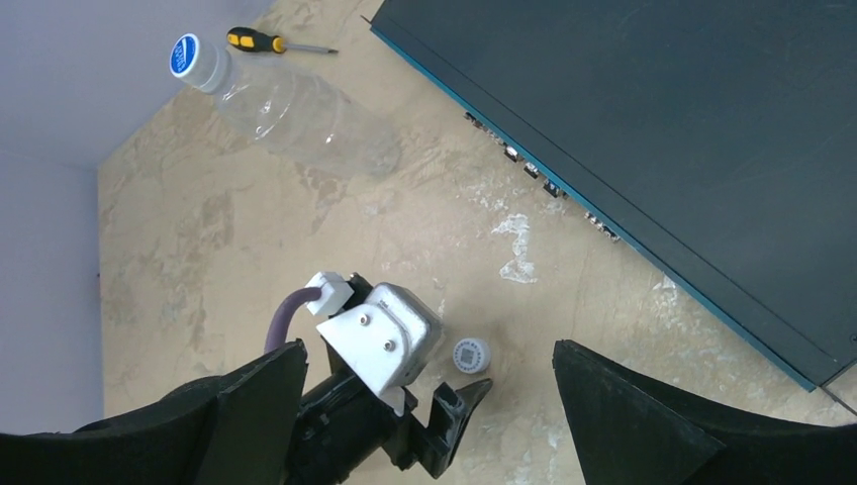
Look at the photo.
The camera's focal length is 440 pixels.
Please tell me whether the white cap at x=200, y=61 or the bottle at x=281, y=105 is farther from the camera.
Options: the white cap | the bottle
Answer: the bottle
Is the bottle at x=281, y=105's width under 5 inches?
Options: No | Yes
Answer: Yes
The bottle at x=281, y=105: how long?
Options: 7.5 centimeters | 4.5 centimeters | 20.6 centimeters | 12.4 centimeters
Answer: 20.6 centimeters
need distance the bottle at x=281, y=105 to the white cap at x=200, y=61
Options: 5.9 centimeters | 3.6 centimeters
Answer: 5.9 centimeters
